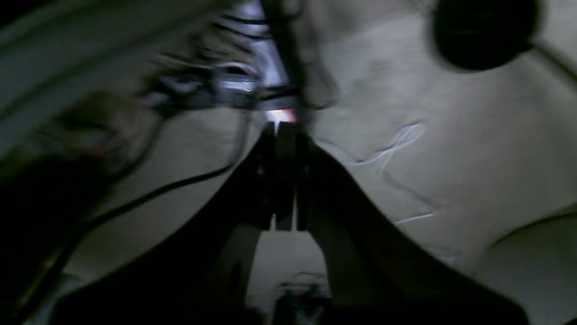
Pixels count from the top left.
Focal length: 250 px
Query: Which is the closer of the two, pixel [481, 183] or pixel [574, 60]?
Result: pixel [574, 60]
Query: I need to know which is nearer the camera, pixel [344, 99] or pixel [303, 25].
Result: pixel [303, 25]
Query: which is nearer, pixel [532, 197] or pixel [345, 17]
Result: pixel [345, 17]
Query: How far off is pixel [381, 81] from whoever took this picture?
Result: about 60.5 cm
